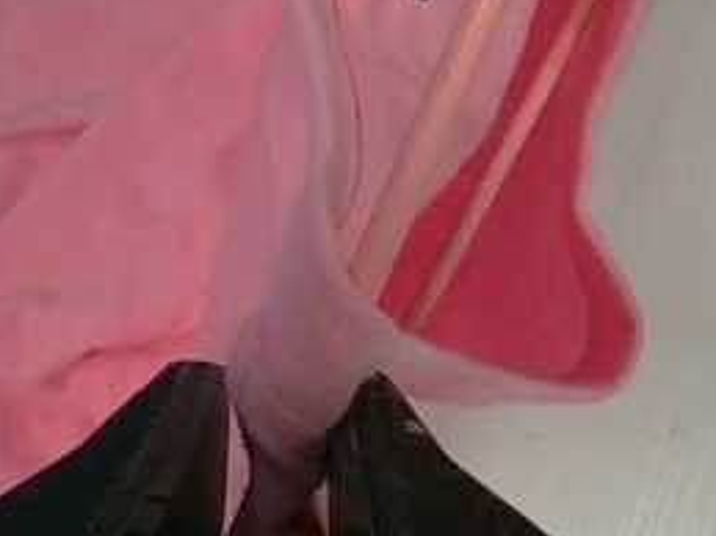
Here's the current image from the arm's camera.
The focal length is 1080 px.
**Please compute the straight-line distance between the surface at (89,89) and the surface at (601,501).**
24.8 centimetres

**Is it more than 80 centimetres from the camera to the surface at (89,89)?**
no

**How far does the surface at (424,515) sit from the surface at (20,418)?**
32.4 centimetres

